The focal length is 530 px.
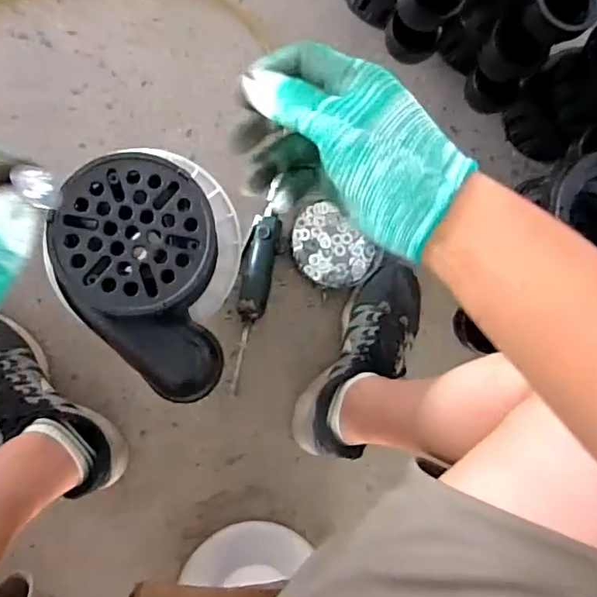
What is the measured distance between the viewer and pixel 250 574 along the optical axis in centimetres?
73.9

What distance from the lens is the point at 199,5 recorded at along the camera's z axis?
73.9 centimetres

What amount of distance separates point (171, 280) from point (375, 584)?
0.940 feet

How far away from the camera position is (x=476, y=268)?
0.294 m

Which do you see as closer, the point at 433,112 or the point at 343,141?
the point at 343,141

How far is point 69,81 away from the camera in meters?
0.693

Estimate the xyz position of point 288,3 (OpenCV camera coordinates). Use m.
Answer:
(-0.017, -0.434, 0.766)

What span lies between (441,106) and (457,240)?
0.602m

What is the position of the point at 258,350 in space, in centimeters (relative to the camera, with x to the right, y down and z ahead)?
(-5.9, 7.2, 75.1)

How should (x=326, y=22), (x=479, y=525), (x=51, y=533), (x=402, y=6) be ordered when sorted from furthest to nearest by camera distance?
1. (x=326, y=22)
2. (x=51, y=533)
3. (x=402, y=6)
4. (x=479, y=525)

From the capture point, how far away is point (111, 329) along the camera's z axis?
0.467 m

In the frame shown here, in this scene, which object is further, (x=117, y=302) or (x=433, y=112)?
(x=433, y=112)

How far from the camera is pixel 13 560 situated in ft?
2.212

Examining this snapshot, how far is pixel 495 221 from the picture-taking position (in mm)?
280

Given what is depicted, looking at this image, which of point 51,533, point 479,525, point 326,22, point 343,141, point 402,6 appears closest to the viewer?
point 343,141

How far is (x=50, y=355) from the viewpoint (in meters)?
0.706

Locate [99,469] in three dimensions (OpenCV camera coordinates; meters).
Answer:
(-0.239, 0.203, 0.629)

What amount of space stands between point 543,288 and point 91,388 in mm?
613

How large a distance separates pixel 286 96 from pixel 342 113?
3.4 centimetres

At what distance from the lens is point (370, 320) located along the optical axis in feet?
2.376

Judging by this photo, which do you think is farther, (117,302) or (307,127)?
(117,302)

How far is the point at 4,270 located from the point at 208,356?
0.324m

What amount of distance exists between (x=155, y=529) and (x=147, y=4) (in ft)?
2.426
